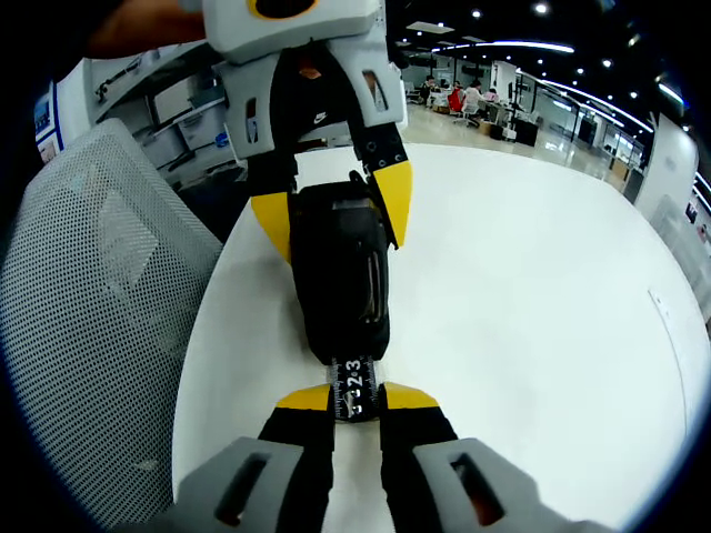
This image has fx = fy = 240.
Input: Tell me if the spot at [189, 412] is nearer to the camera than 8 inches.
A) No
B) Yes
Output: B) Yes
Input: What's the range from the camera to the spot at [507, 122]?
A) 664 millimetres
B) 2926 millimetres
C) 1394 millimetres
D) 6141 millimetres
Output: B) 2926 millimetres
